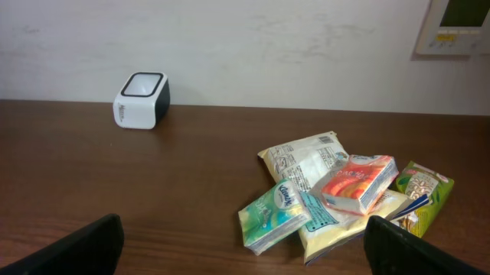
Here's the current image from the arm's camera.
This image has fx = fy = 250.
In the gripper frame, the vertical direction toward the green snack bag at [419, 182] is down.
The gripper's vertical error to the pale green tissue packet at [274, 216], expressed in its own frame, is 11 cm down.
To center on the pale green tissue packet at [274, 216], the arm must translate right.
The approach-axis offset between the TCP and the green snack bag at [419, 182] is 18 cm.
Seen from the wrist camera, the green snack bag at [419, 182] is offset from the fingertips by 21 cm to the right.
